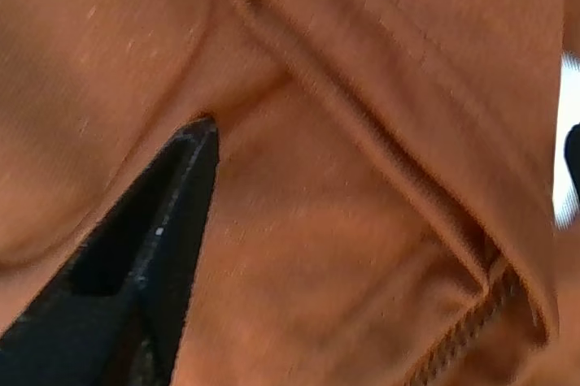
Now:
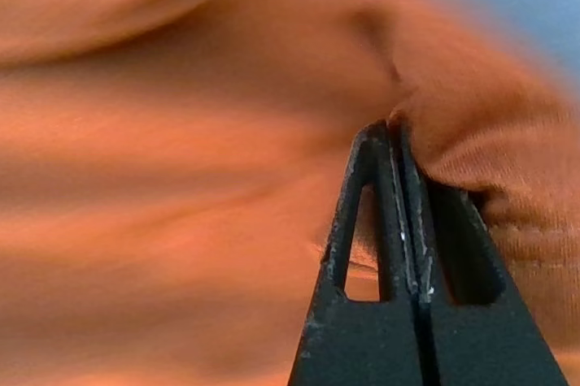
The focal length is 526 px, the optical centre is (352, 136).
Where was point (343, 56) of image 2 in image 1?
out of view
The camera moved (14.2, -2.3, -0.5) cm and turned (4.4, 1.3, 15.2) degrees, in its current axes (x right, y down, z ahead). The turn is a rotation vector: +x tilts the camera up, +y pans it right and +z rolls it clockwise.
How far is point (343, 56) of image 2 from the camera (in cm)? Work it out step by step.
Same point in image 1: out of view, so can't triangulate
Depth by eye ~ 13.3 cm
